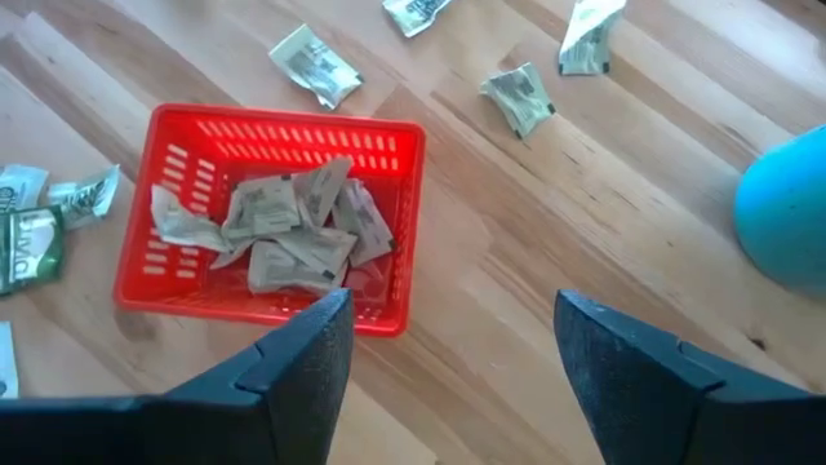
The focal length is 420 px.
If you read the photo like a line of Hebrew text, does the green packet located at (30, 226) come after or before the middle?
=> After.
Which edge of the photo, right or left, is the red basket located at (216, 146) farther from?
=> Right.
Turn this photo upside down. Is the green packet located at (30, 226) then to the left or right of the gripper?
=> Right.
Does the part of the red basket located at (216, 146) fall inside the right half of the frame?
=> No.
